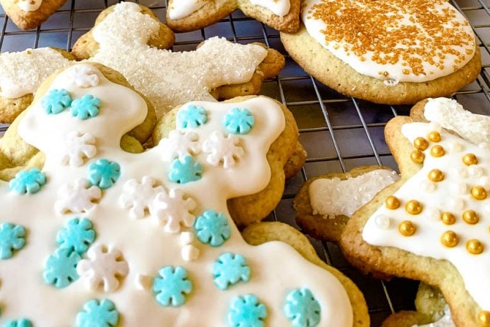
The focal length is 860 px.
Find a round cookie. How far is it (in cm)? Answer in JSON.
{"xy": [384, 42], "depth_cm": 26.9}
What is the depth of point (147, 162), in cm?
21.3
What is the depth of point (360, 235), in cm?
21.2
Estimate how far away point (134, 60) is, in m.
0.25
